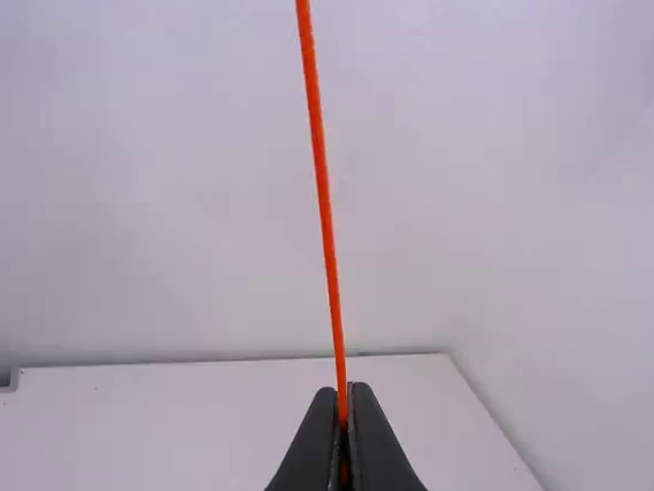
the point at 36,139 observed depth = 401mm
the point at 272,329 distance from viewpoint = 698mm
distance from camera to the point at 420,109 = 550mm
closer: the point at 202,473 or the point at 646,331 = the point at 202,473
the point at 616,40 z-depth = 618mm
